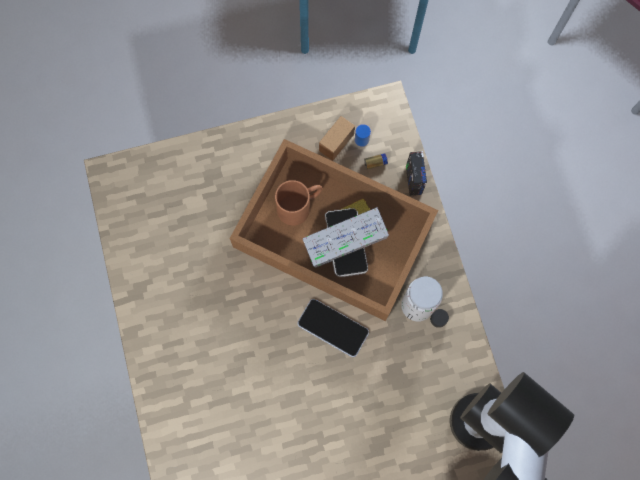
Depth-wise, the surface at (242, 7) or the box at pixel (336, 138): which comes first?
the box at pixel (336, 138)
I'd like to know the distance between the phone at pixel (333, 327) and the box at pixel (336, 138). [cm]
43 cm
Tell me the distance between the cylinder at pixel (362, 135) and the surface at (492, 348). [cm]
102 cm
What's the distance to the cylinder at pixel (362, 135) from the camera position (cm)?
178 cm
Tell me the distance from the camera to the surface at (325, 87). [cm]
273 cm
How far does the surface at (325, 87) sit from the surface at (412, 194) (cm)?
105 cm
